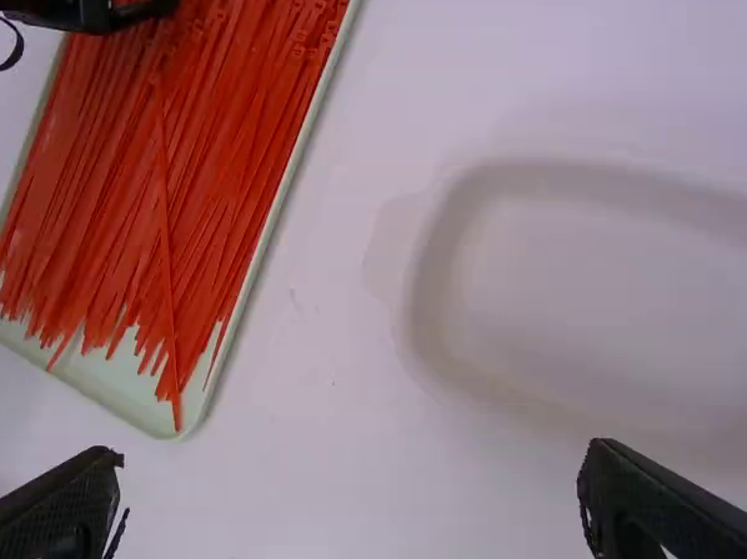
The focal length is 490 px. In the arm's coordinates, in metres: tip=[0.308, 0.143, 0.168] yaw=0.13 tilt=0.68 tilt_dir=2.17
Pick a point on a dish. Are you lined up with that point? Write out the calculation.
Dish: at (597, 311)
Spot straight below the gripper: (474, 399)
Gap right in the image ≈ 0.069 m
Gap up in the image ≈ 0.047 m
Image right, in the arm's axes = (cos(yaw), sin(yaw)) = (cos(0.13), sin(0.13)) = (0.992, 0.130)
Image up, in the arm's axes = (-sin(yaw), cos(yaw)) = (-0.130, 0.992)
Move = gap right × image right + gap up × image up = 0.069 × (0.992, 0.130) + 0.047 × (-0.130, 0.992) = (0.062, 0.056) m
Goal = tip + move = (0.308, 0.143) + (0.062, 0.056) = (0.370, 0.199) m
Length of the move = √(0.062² + 0.056²) = 0.084 m
Lined up (within 0.02 m)? 0.084 ≥ 0.02, so no
